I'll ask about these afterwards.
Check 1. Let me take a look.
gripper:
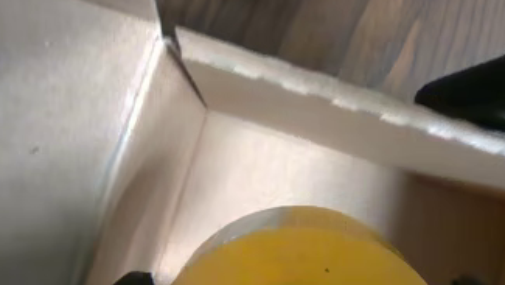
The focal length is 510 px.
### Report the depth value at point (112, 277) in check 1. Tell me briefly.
Point (112, 277) in check 1 is at a depth of 4.8 inches.

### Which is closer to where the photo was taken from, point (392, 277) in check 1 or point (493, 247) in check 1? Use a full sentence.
Of point (392, 277) in check 1 and point (493, 247) in check 1, the one in front from the camera's view is point (392, 277) in check 1.

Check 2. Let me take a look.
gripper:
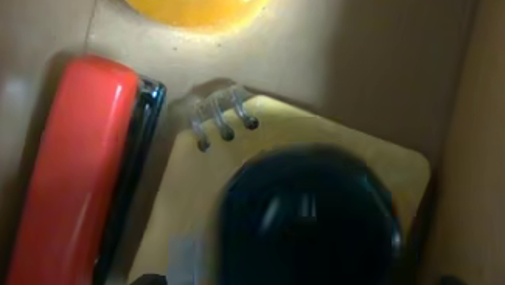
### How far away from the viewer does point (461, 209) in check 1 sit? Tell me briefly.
The depth at point (461, 209) in check 1 is 7.8 inches.

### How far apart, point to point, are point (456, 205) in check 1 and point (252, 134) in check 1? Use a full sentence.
The distance from point (456, 205) in check 1 to point (252, 134) in check 1 is 3.4 inches.

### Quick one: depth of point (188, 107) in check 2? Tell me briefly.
Point (188, 107) in check 2 is at a depth of 6.9 inches.

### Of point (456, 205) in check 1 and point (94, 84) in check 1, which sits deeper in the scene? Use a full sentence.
When point (456, 205) in check 1 and point (94, 84) in check 1 are compared by camera distance, the farther is point (456, 205) in check 1.

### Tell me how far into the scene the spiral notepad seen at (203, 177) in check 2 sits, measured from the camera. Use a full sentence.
The depth at the spiral notepad seen at (203, 177) in check 2 is 6.6 inches.

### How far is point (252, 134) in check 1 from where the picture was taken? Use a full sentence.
The distance from the camera to point (252, 134) in check 1 comes out to 7.8 inches.

